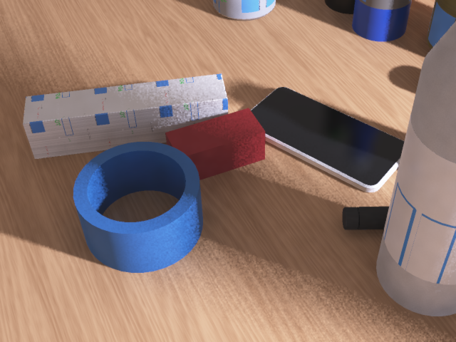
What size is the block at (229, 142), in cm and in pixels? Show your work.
True size ≈ 7.1 cm
Edges: (186, 155), (264, 132)
Apparent size = sqrt((264 - 186)^2 + (155 - 132)^2) = 81 px
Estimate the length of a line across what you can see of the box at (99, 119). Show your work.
True size ≈ 18.0 cm
Edges: (24, 128), (227, 104)
Apparent size = sqrt((227 - 24)^2 + (128 - 104)^2) = 204 px
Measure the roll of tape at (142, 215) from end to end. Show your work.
True size ≈ 10.7 cm
Edges: (125, 144), (156, 269)
Apparent size = sqrt((156 - 125)^2 + (269 - 144)^2) = 129 px
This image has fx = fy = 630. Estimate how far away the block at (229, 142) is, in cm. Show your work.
Distance = focal length * true size / apparent size = 630 * 7.1 / 81 = 55.2 cm
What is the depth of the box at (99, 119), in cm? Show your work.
Distance = focal length * true size / apparent size = 630 * 18.0 / 204 = 55.6 cm
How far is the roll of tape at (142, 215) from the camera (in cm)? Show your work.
Distance = focal length * true size / apparent size = 630 * 10.7 / 129 = 52.3 cm
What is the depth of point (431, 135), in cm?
35.6
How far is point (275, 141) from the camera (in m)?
0.580
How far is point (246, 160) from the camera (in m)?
0.565
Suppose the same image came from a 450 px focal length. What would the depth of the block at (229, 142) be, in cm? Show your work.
Distance = focal length * true size / apparent size = 450 * 7.1 / 81 = 39.4 cm
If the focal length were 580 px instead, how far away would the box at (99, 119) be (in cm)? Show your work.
Distance = focal length * true size / apparent size = 580 * 18.0 / 204 = 51.2 cm
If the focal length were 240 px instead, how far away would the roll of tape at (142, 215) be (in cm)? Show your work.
Distance = focal length * true size / apparent size = 240 * 10.7 / 129 = 19.9 cm
